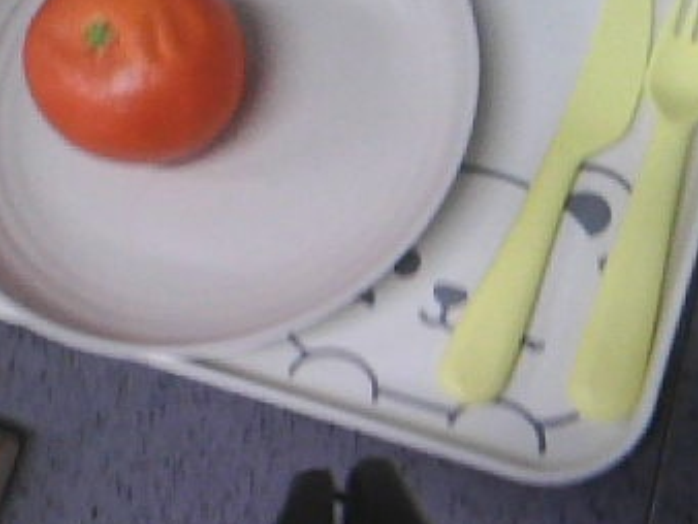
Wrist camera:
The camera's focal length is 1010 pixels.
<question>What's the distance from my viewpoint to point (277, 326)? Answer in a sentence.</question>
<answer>Point (277, 326) has a depth from the camera of 34.0 centimeters.</answer>
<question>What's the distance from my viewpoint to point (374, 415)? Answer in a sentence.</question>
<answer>Point (374, 415) has a depth from the camera of 33.2 centimeters.</answer>
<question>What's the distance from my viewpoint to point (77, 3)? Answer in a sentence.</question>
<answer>Point (77, 3) has a depth from the camera of 31.9 centimeters.</answer>
